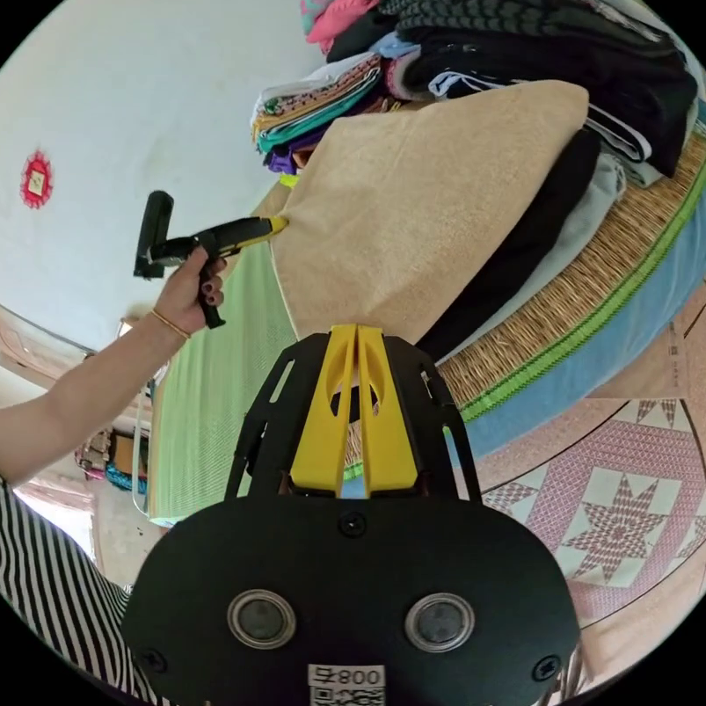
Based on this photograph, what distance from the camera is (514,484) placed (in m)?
0.619

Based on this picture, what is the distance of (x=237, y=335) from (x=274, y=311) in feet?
0.651

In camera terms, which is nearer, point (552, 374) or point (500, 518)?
point (500, 518)

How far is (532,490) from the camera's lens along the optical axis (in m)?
0.574

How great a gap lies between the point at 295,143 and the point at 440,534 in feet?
2.545

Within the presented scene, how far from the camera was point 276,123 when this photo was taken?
451 mm

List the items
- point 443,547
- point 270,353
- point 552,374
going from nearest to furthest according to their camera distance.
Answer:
point 443,547 < point 552,374 < point 270,353

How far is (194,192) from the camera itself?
853 mm

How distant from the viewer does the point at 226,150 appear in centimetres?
76.0

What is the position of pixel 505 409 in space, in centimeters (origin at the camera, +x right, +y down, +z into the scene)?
(13.2, 5.1, 19.0)

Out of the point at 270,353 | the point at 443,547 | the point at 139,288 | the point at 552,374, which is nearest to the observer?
the point at 443,547

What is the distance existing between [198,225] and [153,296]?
0.531 meters

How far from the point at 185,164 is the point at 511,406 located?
1346mm

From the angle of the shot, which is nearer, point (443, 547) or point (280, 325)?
point (443, 547)

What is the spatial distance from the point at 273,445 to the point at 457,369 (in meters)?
0.201

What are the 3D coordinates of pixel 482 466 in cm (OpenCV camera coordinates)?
(42.4, 38.1, 71.2)

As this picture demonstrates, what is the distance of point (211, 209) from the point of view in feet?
3.119

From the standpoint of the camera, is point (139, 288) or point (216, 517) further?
point (139, 288)

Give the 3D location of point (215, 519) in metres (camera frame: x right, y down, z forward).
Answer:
(-0.032, 0.039, 0.046)

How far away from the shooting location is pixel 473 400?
0.677 ft

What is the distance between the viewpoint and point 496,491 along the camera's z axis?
25.64 inches

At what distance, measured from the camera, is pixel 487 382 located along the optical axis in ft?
0.659

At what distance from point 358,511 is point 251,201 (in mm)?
1301
